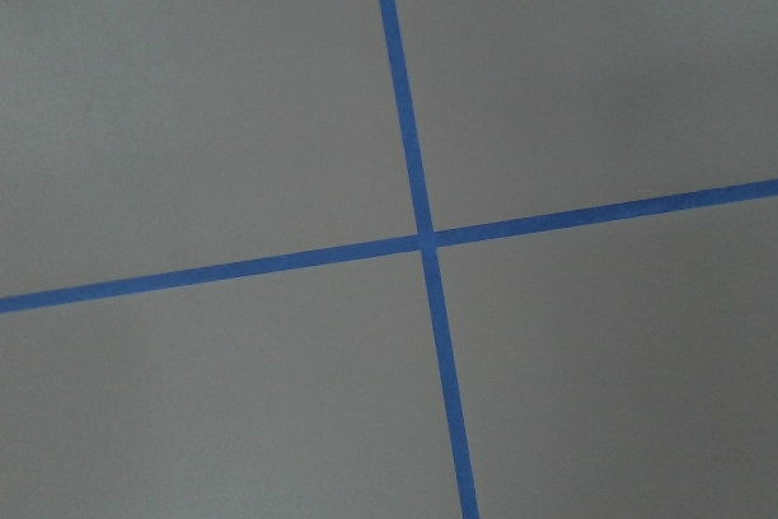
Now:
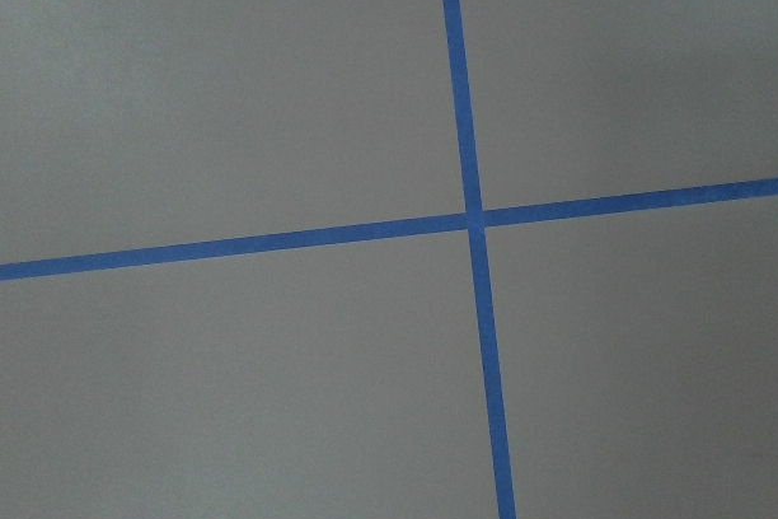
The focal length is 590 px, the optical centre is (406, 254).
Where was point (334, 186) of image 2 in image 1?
[291, 215]
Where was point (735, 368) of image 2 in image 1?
[684, 372]
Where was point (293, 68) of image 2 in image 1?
[245, 103]
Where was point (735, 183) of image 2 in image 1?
[675, 194]
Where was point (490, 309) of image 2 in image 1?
[445, 326]
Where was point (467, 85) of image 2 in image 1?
[412, 112]
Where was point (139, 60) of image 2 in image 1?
[99, 103]
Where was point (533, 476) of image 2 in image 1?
[495, 484]
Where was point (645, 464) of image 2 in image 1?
[601, 469]
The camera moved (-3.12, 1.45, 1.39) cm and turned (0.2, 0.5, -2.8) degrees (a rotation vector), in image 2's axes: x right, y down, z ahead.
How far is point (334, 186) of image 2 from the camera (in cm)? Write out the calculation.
Match in image 1: (291, 215)
Lens distortion: small
Without the rotation = (291, 215) rotated by (-0.2, -0.5, 2.8) degrees = (288, 211)
Disparity in x = 288 - 334 = -46 px
Pixels from centre = 288 - 406 = -118 px
Depth = (focal length * move right - pixels from centre * move ahead) / disparity = (590 * (-3.12) - (-118) * 1.39) / (-46) = (-1840.8 - (-164.02)) / (-46) = -1676.78 / (-46) = 36.5 cm
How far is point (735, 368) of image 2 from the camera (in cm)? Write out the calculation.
Match in image 1: (684, 372)
Lens distortion: small
Without the rotation = (684, 372) rotated by (-0.2, -0.5, 2.8) degrees = (672, 387)
Disparity in x = 672 - 735 = -63 px
Pixels from centre = 672 - 406 = 266 px
Depth = (focal length * move right - pixels from centre * move ahead) / disparity = (590 * (-3.12) - 266 * 1.39) / (-63) = (-1840.8 - 369.74) / (-63) = -2210.54 / (-63) = 35.1 cm
